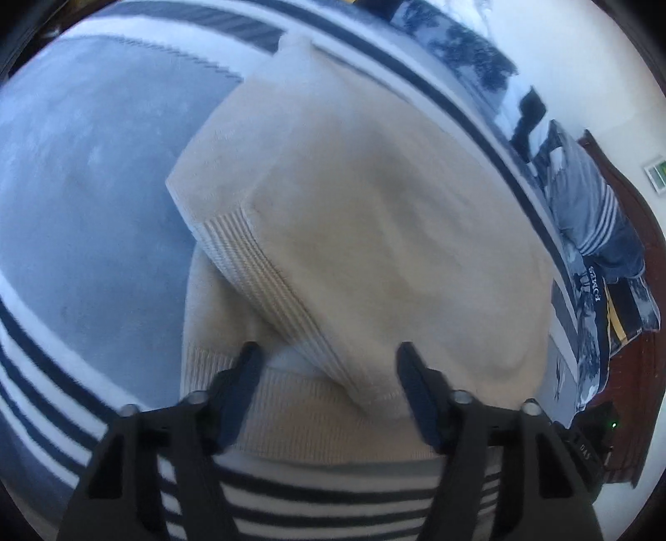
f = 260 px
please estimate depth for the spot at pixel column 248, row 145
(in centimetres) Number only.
14.1

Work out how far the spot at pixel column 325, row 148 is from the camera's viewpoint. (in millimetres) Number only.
166

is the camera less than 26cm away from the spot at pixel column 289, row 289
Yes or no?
Yes.

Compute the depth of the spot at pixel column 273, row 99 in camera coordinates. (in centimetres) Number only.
16.1

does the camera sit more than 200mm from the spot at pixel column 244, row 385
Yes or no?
No.

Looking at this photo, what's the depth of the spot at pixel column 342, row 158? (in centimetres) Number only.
17.1

